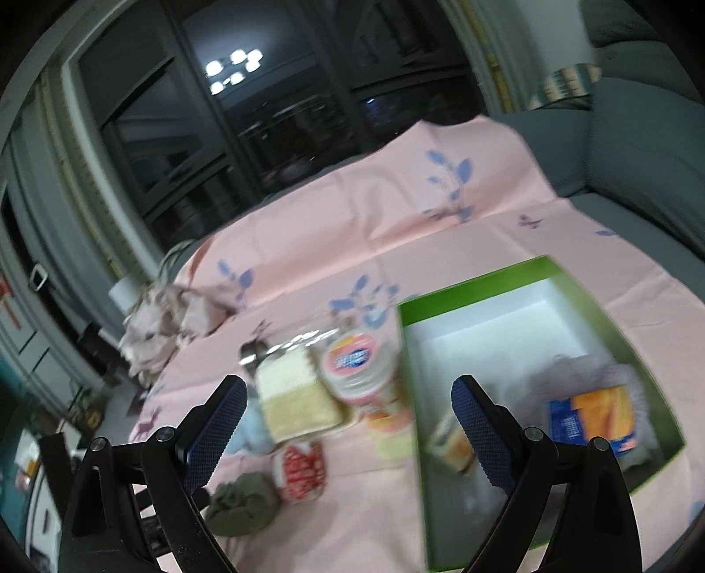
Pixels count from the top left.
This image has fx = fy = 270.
Operator: Depth check: which is nearer the camera, the point at column 309, row 245 or the point at column 512, row 271?
Robot: The point at column 512, row 271, it seems.
Operator: I need to know: is the point at column 492, row 492 nearer the camera than the point at column 271, row 419 is? (Y/N)
Robot: Y
Operator: I need to know: is the point at column 500, row 456 nearer the camera than the point at column 323, row 154 is? (Y/N)
Robot: Y
Operator: How much is the distance from the point at column 271, row 419 to the point at column 512, row 271?
Robot: Just about 12.5 inches.
Operator: From this vantage point, how far off is the point at column 265, row 433?
Robot: Maybe 10.7 inches.
